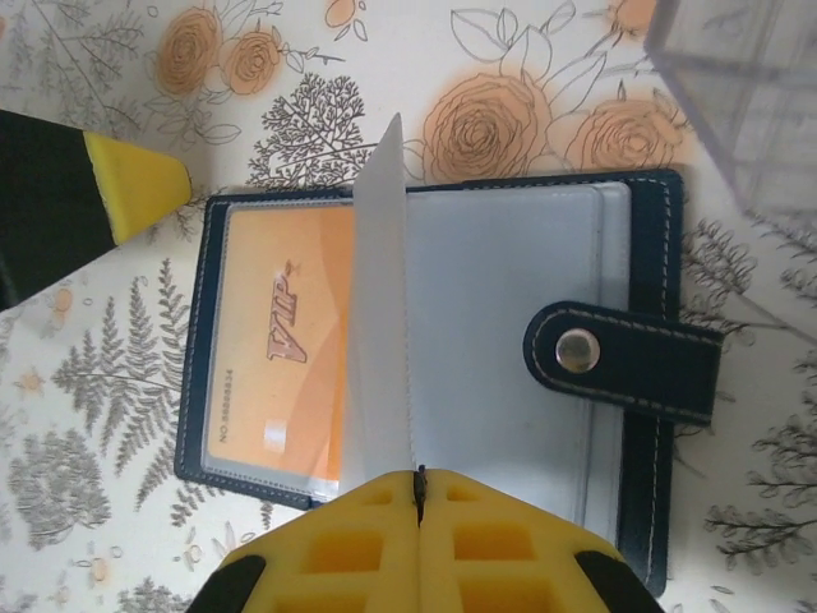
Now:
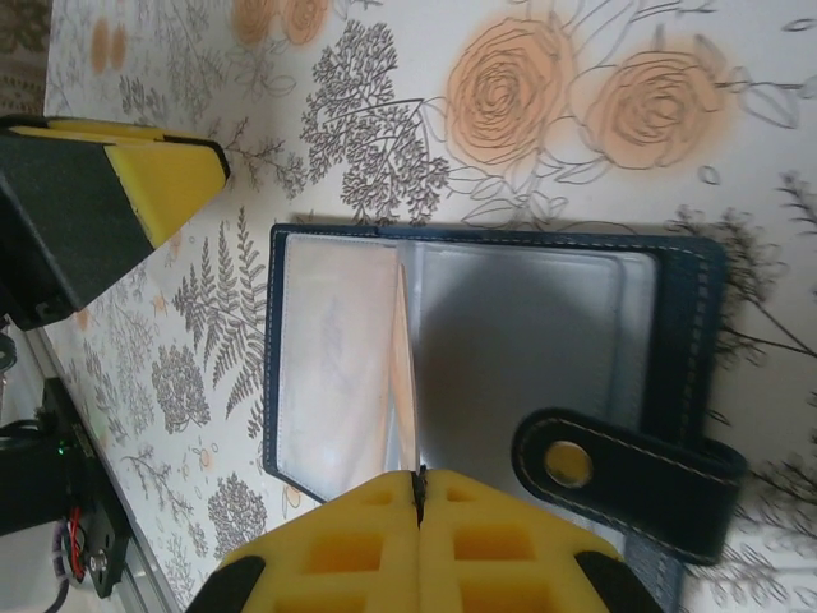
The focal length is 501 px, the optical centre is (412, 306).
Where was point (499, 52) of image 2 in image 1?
[475, 101]
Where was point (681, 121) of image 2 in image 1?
[650, 154]
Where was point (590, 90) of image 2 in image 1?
[566, 131]
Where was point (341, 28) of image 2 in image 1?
[297, 80]
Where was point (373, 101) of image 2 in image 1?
[338, 146]
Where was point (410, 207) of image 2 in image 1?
hidden
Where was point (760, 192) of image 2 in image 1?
[724, 205]
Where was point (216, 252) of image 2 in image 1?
[126, 312]
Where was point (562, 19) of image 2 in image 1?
[533, 76]
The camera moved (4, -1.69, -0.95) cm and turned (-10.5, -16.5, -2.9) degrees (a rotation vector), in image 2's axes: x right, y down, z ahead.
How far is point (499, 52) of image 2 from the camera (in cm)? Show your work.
In image 1: (475, 101)
Lens distortion: small
Corrected for the turn = (475, 101) rotated by (10.5, 16.5, 2.9) degrees = (663, -35)
Parallax in x = 663 - 499 = 164 px
Pixels from centre = 663 - 412 = 251 px
Depth = (focal length × move right - pixels from centre × move ahead) / parallax = (501 × 4 - 251 × (-0.95)) / 164 = (2004 - (-238.45)) / 164 = 2242.45 / 164 = 13.7 cm
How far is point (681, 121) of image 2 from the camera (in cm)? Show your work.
In image 1: (650, 154)
Lens distortion: small
Corrected for the turn = (650, 154) rotated by (10.5, 16.5, 2.9) degrees = (910, 17)
Parallax in x = 910 - 681 = 229 px
Pixels from centre = 910 - 412 = 498 px
Depth = (focal length × move right - pixels from centre × move ahead) / parallax = (501 × 4 - 498 × (-0.95)) / 229 = (2004 - (-473.1)) / 229 = 2477.1 / 229 = 10.8 cm
